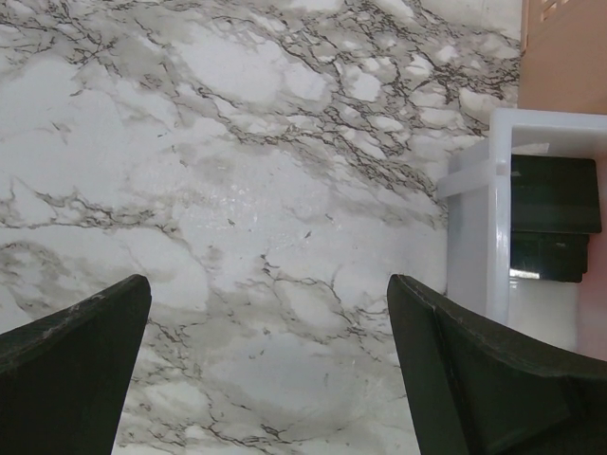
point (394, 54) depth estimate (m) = 0.309
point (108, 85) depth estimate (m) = 0.289
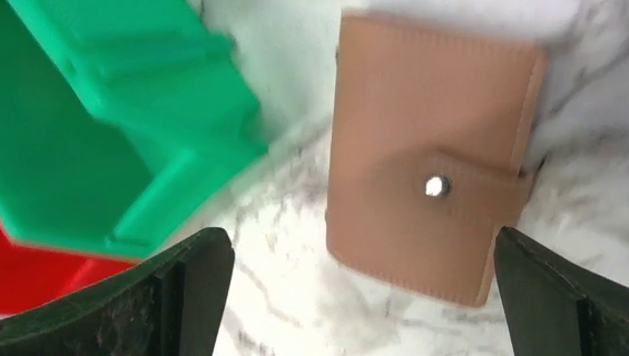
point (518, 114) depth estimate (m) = 0.152
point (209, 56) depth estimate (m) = 0.224
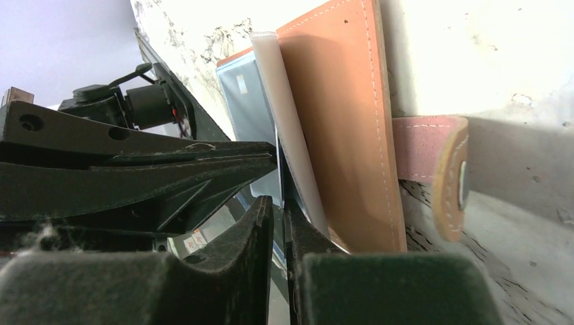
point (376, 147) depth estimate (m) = 0.100
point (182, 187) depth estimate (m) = 0.155
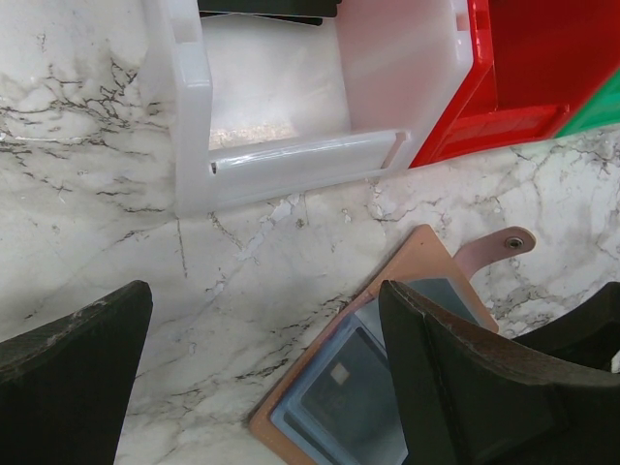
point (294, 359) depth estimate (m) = 0.233
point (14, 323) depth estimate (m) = 0.168
